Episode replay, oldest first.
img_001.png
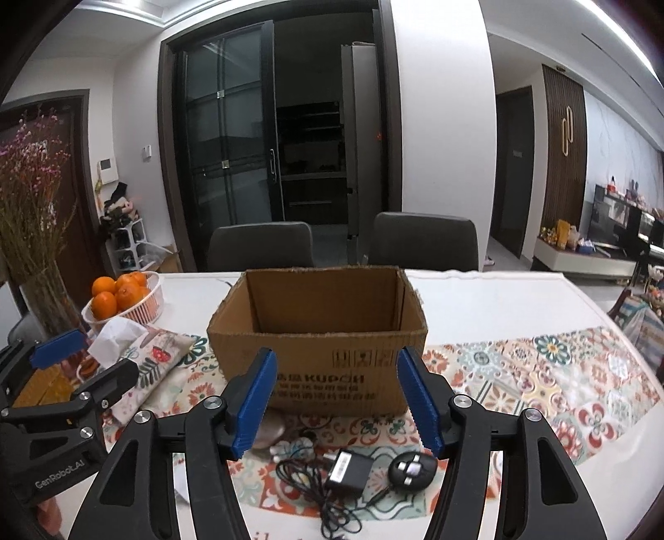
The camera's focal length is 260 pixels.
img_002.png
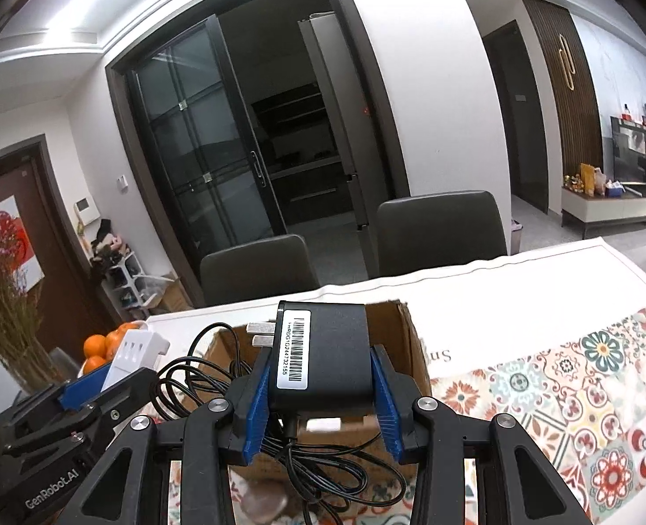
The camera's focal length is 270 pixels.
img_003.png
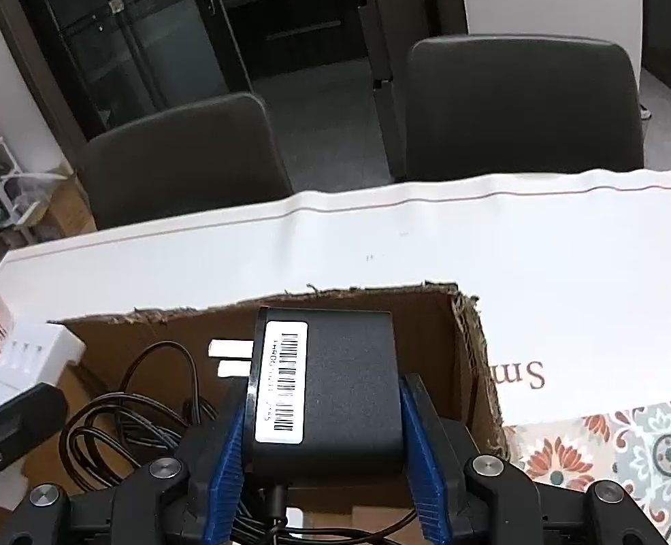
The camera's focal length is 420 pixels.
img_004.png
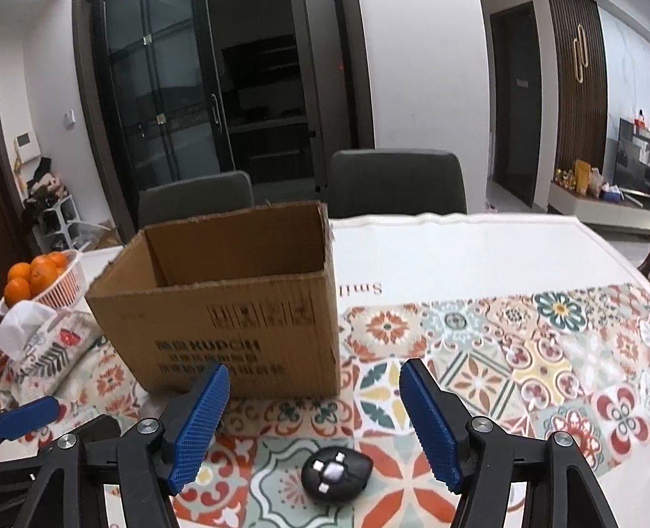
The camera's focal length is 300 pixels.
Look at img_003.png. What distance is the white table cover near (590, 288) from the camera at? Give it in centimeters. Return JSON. {"answer_cm": 31.8}
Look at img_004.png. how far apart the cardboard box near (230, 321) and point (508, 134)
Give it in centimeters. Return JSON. {"answer_cm": 367.3}
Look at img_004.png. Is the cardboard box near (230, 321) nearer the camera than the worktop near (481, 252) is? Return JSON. {"answer": true}
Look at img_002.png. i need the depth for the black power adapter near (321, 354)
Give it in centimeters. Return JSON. {"answer_cm": 10.5}
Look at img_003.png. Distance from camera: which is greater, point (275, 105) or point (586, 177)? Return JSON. {"answer": "point (275, 105)"}
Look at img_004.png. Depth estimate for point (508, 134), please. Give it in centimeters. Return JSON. {"answer_cm": 276.6}
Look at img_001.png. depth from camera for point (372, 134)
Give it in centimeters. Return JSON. {"answer_cm": 138.1}
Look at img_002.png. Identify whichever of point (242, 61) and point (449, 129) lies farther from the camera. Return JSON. {"answer": "point (242, 61)"}
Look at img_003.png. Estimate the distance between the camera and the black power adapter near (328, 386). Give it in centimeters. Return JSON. {"answer_cm": 10.5}
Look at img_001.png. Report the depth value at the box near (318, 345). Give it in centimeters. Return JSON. {"answer_cm": 24.0}
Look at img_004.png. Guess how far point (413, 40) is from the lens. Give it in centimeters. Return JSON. {"answer_cm": 105.1}
